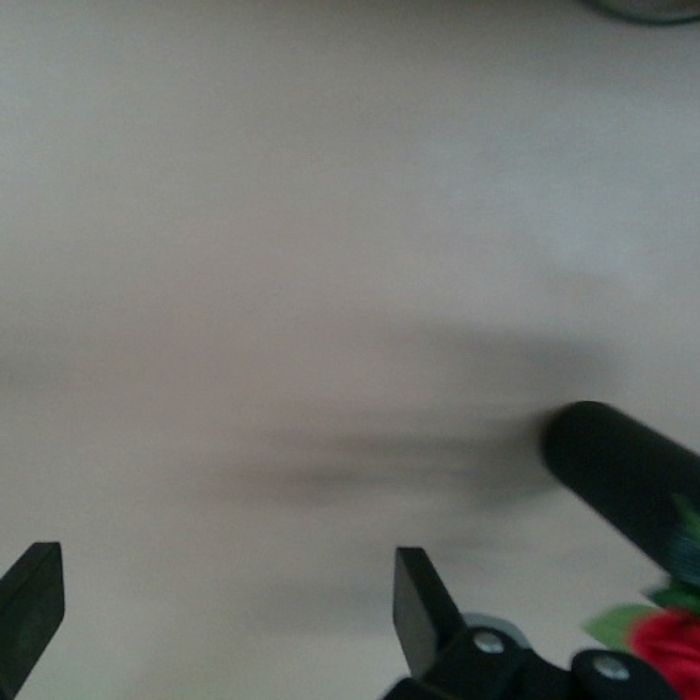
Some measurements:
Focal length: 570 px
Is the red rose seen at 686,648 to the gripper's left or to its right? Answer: right
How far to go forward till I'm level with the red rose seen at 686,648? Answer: Around 8.3 centimeters to go.
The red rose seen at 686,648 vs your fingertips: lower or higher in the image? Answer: In the image, the red rose seen at 686,648 appears lower than the fingertips.
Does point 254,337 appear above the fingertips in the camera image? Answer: Yes.
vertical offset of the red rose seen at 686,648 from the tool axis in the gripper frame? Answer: Shift 8.7 centimeters down.
